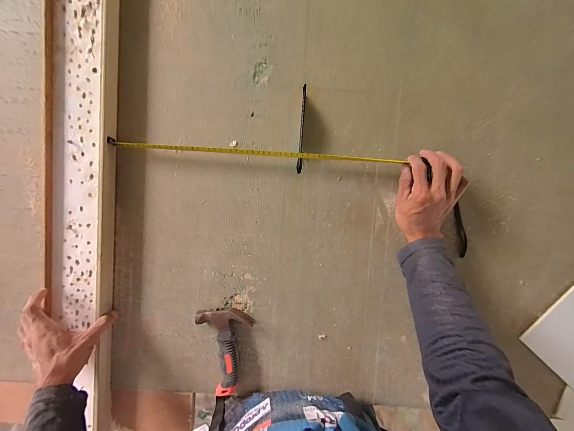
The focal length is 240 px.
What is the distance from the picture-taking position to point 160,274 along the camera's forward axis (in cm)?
46.8

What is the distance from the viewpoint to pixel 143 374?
0.475 meters

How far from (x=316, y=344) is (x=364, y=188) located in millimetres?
314

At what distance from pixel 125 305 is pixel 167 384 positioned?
17.7 centimetres

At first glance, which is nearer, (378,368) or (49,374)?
(49,374)

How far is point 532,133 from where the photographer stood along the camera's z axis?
44.7 cm

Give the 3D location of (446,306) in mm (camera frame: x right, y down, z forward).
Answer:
(235, 134, 355)

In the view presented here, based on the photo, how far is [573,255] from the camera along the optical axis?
0.446m

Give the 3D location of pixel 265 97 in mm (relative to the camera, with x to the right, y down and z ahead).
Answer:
(-39, -218, 444)

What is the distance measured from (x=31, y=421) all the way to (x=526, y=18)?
1.005m

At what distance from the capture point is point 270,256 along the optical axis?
0.462m

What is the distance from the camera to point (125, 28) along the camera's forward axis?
43.0 cm

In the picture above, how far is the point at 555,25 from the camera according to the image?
0.429m

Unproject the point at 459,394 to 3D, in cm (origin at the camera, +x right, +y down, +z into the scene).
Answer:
(21.7, 22.4, 30.3)

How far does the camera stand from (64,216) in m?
0.442

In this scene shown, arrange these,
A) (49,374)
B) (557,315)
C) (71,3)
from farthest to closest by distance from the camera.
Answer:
(557,315) → (71,3) → (49,374)

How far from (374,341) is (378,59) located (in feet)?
1.730

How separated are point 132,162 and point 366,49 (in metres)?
0.477

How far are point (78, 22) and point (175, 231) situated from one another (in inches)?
15.46

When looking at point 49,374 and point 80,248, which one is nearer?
point 49,374

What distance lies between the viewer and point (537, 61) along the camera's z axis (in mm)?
443

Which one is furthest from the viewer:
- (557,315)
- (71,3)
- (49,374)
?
(557,315)
